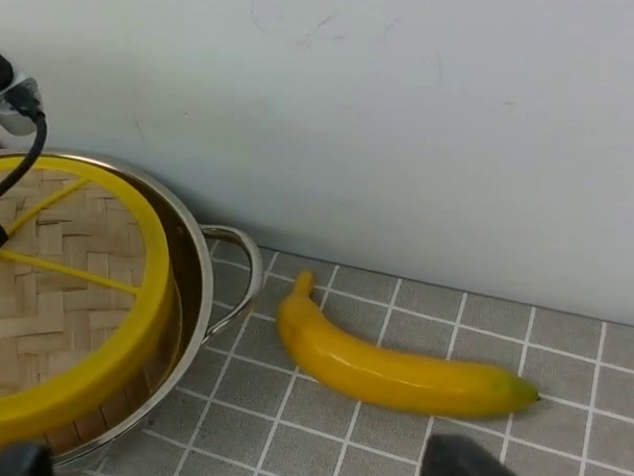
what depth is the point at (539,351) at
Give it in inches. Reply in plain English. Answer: The z-distance from the camera to the point at (539,351) is 26.8 in.
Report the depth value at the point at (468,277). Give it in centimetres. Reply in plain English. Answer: From the viewpoint of this photo, the point at (468,277) is 71.1 cm away.
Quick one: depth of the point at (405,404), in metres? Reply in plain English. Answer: The point at (405,404) sits 0.630 m from the camera.
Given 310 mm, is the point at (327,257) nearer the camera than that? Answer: Nope
